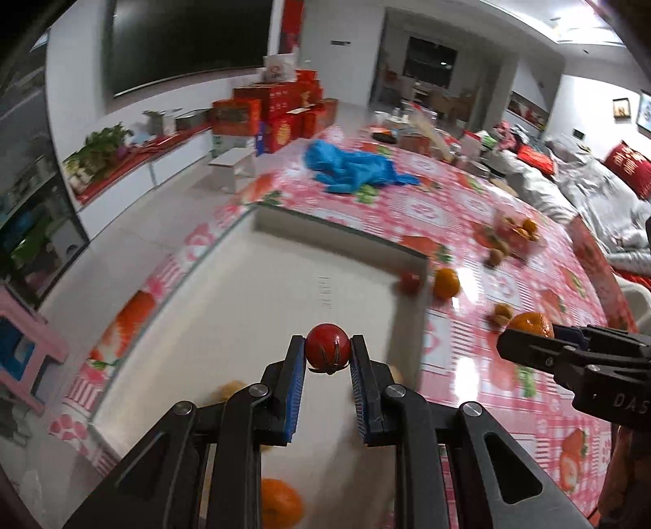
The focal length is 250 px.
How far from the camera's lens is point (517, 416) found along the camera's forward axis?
0.562 ft

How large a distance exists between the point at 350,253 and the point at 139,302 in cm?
22.5

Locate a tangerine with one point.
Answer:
(281, 505)

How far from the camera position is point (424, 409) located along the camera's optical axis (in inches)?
2.64

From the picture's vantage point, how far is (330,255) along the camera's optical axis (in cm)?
28.1

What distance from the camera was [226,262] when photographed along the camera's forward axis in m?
0.25

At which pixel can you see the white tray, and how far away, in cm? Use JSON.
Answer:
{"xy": [285, 293], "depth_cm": 24.0}

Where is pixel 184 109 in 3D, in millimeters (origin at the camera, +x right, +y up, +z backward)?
(-1120, 1315, -1390)

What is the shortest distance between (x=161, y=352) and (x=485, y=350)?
31.7cm

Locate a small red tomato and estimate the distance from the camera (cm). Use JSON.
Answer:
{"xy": [327, 350], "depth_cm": 11.1}

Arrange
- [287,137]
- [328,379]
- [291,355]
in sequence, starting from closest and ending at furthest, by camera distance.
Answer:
[291,355] → [328,379] → [287,137]

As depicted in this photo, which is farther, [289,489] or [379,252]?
[379,252]

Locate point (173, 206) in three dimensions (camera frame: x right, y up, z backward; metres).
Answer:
(-0.891, 0.418, -1.212)

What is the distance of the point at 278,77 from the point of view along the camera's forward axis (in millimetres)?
1709

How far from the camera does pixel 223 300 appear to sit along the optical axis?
224 millimetres

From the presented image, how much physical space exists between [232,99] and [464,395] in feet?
6.94

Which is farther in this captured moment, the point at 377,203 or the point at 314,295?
the point at 377,203

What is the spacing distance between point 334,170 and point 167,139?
1.45m

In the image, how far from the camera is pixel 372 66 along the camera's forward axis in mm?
3091

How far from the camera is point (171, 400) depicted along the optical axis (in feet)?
0.50

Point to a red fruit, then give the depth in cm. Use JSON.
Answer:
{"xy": [409, 281], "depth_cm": 25.4}
